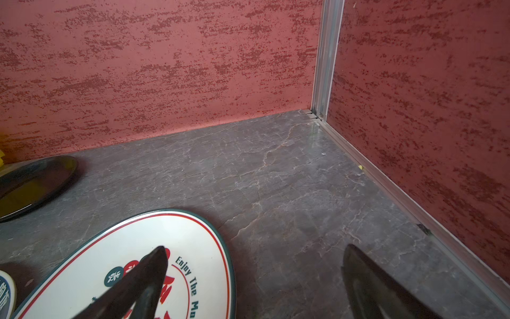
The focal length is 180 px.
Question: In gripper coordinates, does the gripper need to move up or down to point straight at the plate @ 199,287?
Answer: down

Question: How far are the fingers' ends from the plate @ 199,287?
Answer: 4.9 in

